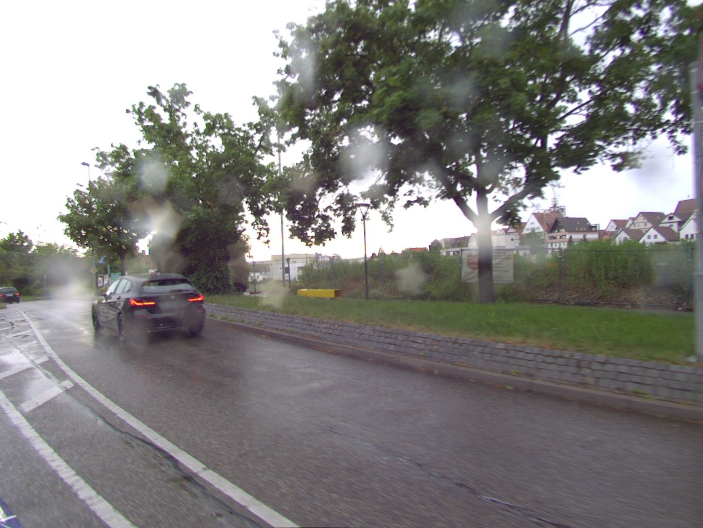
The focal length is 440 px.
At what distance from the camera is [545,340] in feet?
21.1

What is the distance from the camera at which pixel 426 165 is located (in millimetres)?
8171

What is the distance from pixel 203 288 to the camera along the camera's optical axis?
8655mm

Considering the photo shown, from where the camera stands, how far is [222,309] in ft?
29.7

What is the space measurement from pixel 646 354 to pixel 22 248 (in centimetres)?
8051

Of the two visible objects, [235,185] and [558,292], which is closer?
[235,185]

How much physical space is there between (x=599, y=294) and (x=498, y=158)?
36.0 feet

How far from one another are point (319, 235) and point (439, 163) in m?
4.28

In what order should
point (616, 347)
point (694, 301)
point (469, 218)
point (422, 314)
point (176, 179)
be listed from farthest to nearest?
point (694, 301), point (176, 179), point (469, 218), point (422, 314), point (616, 347)

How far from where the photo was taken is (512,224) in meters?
8.11

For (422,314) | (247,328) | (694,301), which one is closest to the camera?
(422,314)

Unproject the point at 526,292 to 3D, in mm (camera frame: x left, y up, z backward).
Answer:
(-6407, -1035, -16699)

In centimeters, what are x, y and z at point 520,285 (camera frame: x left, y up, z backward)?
(-631, -78, -1701)

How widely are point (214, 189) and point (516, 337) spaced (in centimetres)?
1239

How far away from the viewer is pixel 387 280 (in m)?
20.2

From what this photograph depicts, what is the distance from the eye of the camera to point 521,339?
6.57 metres

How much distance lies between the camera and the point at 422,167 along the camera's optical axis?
8821 mm

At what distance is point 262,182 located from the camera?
1547 cm

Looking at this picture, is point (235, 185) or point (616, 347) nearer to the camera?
point (616, 347)

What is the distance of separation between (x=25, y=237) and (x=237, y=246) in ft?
215

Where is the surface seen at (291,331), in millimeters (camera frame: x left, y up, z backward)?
(1308, -1410, -9445)

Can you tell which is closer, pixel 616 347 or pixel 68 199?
pixel 616 347

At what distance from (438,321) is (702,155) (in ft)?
14.2
